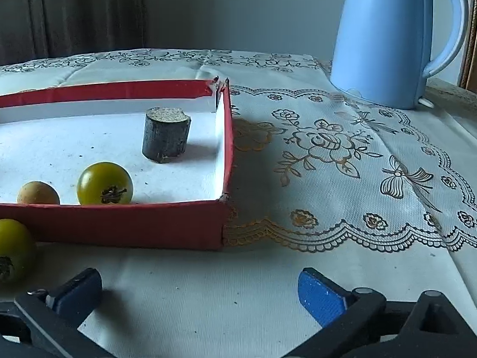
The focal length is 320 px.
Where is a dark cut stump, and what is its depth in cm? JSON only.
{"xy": [165, 140], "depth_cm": 23.4}
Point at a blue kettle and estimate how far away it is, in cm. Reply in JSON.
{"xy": [390, 27], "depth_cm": 32.5}
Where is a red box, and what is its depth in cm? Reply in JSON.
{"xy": [134, 217], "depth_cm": 15.6}
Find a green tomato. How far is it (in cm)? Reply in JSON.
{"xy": [105, 184], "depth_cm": 17.5}
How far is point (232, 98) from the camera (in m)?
0.362
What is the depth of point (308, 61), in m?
0.528
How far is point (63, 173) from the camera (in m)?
0.234
